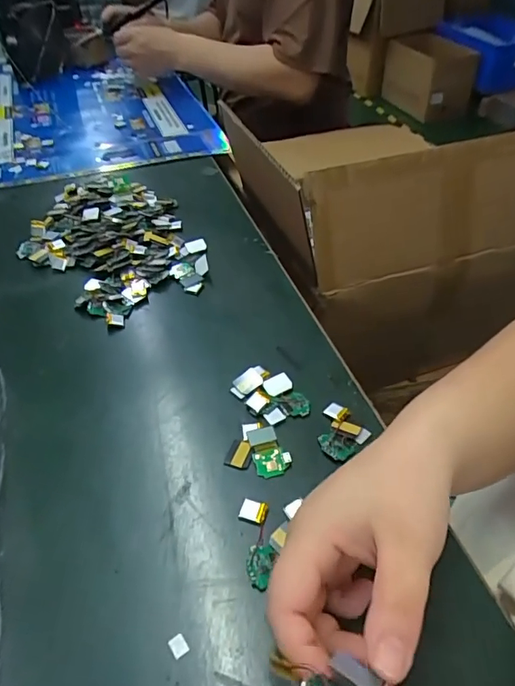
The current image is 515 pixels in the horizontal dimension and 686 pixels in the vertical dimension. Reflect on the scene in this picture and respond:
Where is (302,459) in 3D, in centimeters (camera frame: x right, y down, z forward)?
(3.2, 8.4, 34.5)

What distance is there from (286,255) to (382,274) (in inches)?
5.01

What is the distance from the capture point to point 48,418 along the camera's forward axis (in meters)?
0.378

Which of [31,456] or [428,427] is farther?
[31,456]

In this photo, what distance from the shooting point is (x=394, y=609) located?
0.198m

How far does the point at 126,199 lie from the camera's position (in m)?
0.596

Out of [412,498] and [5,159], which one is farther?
[5,159]

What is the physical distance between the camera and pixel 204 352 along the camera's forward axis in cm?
42.2

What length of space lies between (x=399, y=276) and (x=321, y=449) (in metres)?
0.300

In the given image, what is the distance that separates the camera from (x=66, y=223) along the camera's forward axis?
56.2cm

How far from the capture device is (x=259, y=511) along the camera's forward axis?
1.043 feet

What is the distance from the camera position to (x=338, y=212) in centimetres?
50.9

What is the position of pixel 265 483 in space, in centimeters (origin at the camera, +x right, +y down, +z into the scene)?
(0.6, 9.8, 33.5)

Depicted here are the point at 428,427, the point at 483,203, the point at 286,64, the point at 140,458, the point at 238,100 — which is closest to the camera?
the point at 428,427

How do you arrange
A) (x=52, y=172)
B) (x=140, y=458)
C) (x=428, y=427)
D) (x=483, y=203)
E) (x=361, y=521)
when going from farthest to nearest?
1. (x=52, y=172)
2. (x=483, y=203)
3. (x=140, y=458)
4. (x=428, y=427)
5. (x=361, y=521)

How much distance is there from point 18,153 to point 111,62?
1.391 feet

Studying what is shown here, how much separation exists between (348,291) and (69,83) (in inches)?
31.24

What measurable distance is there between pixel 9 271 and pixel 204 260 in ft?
0.690

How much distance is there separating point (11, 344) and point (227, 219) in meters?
0.283

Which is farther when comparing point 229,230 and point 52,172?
point 52,172

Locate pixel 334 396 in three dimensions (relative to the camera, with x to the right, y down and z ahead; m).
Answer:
(0.063, 0.043, 0.390)

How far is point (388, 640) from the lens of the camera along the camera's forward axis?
0.625 feet

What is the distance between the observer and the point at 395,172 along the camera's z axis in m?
0.507
